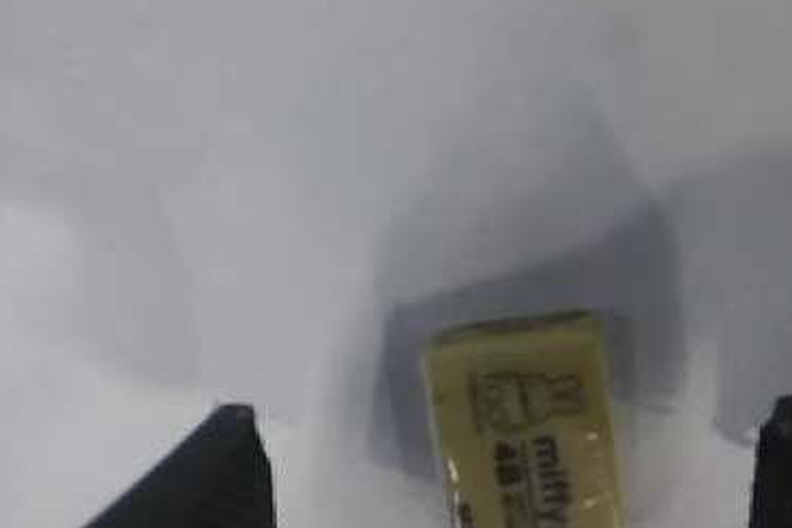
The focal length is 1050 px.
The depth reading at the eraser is 0.124m.
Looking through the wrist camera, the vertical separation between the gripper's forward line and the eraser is 0.003m down.
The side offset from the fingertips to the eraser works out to 0.003m right.
